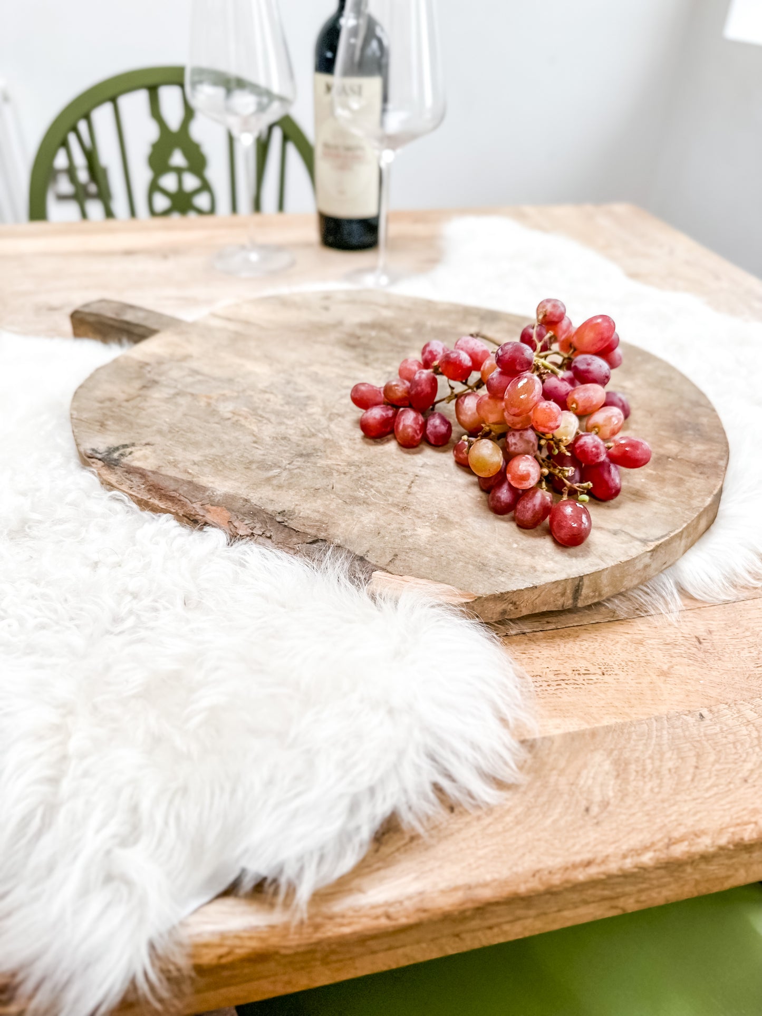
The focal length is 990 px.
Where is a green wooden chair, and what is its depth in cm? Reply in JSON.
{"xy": [164, 154], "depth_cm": 124.9}
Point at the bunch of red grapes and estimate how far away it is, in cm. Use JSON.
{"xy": [520, 417], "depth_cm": 60.5}
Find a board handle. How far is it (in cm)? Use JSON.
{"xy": [118, 322], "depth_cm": 80.7}
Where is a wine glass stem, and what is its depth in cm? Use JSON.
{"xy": [384, 210], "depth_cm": 94.4}
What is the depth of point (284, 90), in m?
0.922
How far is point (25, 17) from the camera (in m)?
1.553
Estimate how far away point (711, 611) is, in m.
0.594
